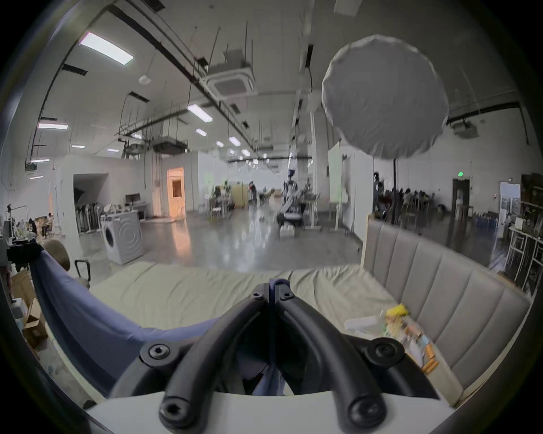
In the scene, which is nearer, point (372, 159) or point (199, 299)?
point (199, 299)

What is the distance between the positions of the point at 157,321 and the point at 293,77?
22.749 ft

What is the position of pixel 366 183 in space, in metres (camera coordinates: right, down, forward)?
(1.673, -0.593, 2.481)

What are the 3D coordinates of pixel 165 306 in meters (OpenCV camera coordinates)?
(-0.575, 0.483, 0.658)

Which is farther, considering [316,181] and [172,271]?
[316,181]

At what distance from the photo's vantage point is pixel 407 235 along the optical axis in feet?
1.992

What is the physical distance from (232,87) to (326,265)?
3792 mm

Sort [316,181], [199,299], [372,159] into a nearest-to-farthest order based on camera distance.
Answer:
[199,299], [372,159], [316,181]

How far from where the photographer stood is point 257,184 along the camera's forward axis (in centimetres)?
795.6

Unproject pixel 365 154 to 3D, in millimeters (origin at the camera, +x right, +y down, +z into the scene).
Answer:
(1653, -1094, 2381)

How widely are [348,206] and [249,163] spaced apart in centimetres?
569.9

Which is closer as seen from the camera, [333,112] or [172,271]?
[333,112]

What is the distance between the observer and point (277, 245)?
3046 millimetres

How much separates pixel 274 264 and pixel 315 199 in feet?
8.126

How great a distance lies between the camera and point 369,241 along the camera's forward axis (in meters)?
0.969

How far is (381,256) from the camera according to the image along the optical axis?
0.806 meters

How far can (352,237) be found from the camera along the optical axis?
126.35 inches

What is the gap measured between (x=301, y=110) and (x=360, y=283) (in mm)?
7555

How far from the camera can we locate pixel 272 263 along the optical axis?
90.90 inches

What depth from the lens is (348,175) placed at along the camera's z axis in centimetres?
352.1

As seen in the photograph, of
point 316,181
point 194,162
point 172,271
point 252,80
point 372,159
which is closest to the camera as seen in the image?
point 172,271

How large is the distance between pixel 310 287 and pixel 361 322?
381 mm

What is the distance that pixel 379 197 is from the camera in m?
3.197
